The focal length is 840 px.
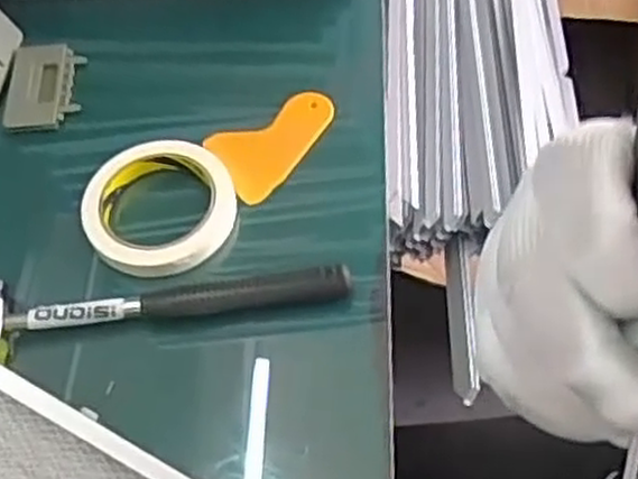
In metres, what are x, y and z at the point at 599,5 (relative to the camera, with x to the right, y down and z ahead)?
(0.386, -0.323, 1.154)

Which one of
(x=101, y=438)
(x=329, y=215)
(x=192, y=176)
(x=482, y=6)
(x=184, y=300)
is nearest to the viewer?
(x=101, y=438)

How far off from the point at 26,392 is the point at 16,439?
0.025m

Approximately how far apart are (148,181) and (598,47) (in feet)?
2.542

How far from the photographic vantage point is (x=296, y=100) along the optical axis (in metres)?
0.634

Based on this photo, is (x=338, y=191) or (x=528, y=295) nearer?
(x=528, y=295)

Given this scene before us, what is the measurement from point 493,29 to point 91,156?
44.1 centimetres

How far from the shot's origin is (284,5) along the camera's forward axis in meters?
0.723

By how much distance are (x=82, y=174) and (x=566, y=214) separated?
0.733m

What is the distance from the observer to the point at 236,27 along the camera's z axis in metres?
0.738

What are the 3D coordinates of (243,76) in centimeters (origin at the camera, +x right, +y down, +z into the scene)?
(-6.9, -14.9, 77.2)

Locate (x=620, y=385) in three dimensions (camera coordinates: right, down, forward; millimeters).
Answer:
(74, 36, 206)

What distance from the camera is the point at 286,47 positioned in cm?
74.9

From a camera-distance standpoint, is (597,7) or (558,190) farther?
(597,7)

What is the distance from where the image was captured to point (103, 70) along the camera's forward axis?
765mm

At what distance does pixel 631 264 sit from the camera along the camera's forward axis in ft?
0.657

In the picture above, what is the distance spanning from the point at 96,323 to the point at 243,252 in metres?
0.496

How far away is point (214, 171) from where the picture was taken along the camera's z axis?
0.595 meters

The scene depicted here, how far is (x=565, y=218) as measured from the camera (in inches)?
8.10

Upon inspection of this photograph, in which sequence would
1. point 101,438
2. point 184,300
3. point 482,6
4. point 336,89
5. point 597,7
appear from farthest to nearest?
point 597,7, point 482,6, point 336,89, point 184,300, point 101,438

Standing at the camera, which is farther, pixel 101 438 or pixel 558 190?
pixel 101 438

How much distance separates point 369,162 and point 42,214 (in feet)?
1.386

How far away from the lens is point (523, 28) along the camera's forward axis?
90.1 centimetres
